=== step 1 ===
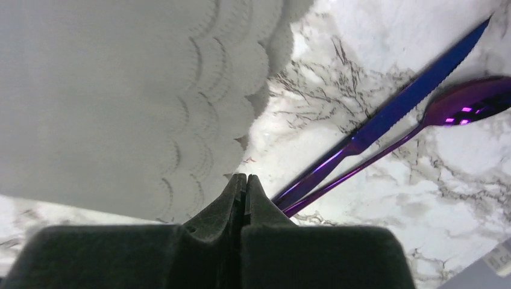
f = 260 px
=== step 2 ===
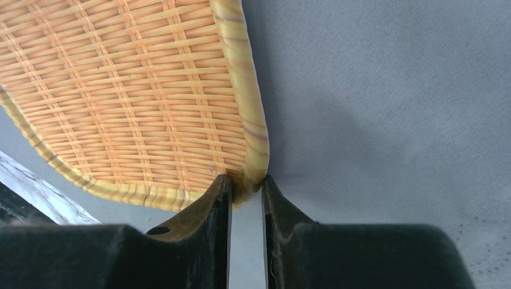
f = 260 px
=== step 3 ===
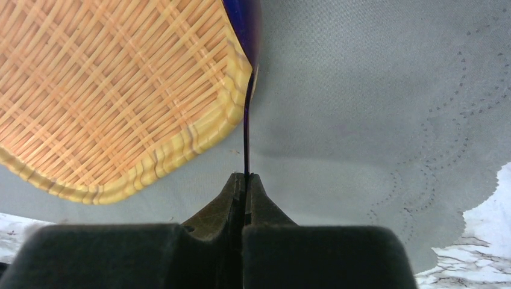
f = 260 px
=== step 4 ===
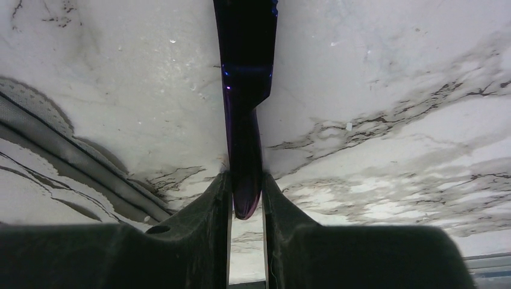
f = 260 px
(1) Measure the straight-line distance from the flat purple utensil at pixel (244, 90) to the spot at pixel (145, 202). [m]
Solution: 0.101 m
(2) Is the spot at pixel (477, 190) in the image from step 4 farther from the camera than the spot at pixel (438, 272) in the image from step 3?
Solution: No
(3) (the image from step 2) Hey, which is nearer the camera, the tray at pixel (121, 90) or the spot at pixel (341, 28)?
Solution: The spot at pixel (341, 28)
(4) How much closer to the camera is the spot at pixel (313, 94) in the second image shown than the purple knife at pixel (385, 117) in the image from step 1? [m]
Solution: 0.073 m
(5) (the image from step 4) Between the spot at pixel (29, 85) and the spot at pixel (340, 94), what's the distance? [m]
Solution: 0.127 m
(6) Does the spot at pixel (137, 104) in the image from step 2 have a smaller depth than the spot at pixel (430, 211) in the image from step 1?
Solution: Yes
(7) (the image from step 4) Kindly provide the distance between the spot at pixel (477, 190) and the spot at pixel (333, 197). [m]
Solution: 0.086 m
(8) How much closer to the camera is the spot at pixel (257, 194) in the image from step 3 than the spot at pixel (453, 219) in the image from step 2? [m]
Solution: 0.020 m
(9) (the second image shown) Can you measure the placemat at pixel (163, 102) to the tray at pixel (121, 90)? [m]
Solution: 0.029 m
